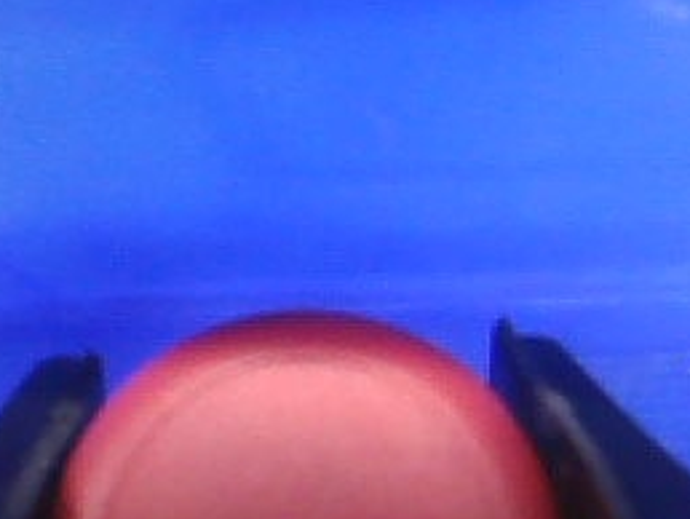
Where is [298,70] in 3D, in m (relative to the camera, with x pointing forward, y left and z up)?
(0.109, 0.004, 0.016)

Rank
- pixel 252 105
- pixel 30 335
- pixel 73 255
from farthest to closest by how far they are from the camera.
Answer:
1. pixel 30 335
2. pixel 73 255
3. pixel 252 105

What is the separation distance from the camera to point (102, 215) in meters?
0.15

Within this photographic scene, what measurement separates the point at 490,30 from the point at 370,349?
26mm

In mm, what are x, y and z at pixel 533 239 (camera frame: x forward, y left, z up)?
(161, -23, 3)

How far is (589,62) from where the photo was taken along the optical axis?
10.9 centimetres

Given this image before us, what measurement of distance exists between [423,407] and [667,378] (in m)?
0.09

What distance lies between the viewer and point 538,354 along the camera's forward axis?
0.11 meters

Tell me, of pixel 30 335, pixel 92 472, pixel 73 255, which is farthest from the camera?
pixel 30 335

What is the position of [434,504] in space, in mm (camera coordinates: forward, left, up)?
(94, -6, -17)

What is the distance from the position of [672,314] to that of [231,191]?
7.0 centimetres

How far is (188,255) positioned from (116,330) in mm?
27

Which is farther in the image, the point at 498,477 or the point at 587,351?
the point at 587,351

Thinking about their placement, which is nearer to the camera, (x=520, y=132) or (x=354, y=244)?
(x=520, y=132)

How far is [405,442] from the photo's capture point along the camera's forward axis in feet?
0.31

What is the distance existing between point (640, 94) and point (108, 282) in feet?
0.28

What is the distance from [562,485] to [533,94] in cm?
3.6

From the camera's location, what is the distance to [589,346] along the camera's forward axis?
18.2cm

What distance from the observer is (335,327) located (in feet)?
0.33

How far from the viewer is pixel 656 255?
0.17m

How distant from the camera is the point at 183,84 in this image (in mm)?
111

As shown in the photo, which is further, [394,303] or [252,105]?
[394,303]

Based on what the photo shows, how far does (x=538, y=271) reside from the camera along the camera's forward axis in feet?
0.57
